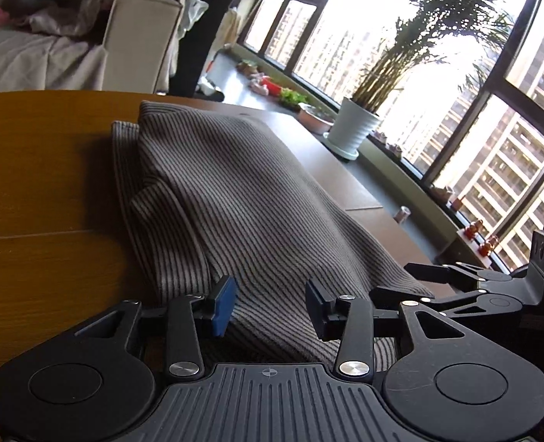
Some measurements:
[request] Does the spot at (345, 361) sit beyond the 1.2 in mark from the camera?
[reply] Yes
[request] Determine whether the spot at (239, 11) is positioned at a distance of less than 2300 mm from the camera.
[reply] No
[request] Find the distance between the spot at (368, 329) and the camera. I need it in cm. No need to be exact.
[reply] 8
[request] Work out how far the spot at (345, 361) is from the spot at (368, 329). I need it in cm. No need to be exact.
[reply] 2
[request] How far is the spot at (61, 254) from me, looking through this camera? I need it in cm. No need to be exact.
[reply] 15
